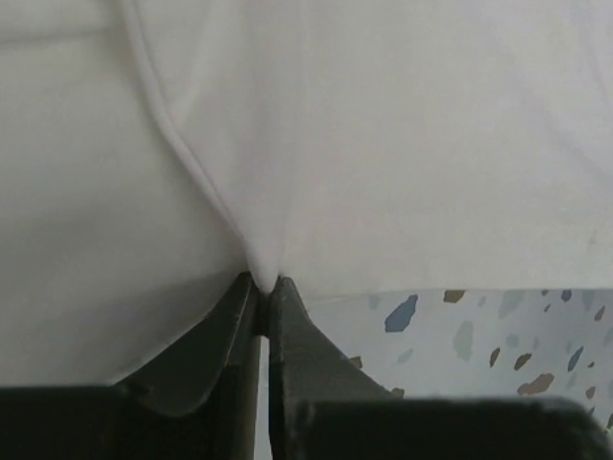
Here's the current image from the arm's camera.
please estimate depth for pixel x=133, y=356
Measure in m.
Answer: 0.151 m.
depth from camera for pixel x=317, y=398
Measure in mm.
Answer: 34 mm.
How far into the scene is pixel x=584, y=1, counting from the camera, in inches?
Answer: 7.8 in.
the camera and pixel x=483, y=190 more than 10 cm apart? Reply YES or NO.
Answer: YES.
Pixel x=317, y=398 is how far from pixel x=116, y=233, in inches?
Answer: 4.5 in.
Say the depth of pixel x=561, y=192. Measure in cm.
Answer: 20.3 cm.
